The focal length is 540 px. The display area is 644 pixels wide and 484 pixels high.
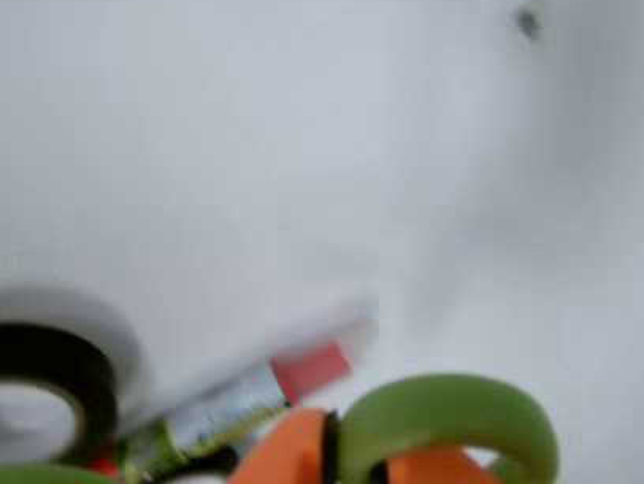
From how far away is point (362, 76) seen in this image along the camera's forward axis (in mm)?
171

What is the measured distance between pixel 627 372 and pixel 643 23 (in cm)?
22.2

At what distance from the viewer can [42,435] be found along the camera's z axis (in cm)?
19.8

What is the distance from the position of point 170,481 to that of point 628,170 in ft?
0.76

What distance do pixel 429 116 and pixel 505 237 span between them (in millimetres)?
70

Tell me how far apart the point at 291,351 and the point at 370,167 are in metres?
0.08

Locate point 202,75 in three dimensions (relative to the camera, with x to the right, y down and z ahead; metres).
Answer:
(-0.032, -0.045, 0.159)

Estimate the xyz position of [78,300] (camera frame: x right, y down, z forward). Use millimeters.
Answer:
(-76, 19, 181)

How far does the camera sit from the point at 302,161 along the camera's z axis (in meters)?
0.18

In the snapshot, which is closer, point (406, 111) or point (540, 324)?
point (406, 111)

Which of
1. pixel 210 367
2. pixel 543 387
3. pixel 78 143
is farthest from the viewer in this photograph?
pixel 543 387

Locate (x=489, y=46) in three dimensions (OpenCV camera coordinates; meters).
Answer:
(0.055, -0.064, 0.178)

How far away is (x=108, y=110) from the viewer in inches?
6.18

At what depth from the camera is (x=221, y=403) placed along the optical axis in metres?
0.20

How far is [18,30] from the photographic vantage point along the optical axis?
5.61 inches

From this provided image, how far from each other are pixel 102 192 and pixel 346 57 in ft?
0.27

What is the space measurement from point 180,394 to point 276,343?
41mm

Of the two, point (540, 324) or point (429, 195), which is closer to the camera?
point (429, 195)

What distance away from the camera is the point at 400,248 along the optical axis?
0.690 ft

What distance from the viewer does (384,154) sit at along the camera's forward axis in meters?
0.19

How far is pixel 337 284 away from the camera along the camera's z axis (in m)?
0.21

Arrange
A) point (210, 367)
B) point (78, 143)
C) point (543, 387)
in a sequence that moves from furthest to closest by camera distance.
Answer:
point (543, 387) → point (210, 367) → point (78, 143)
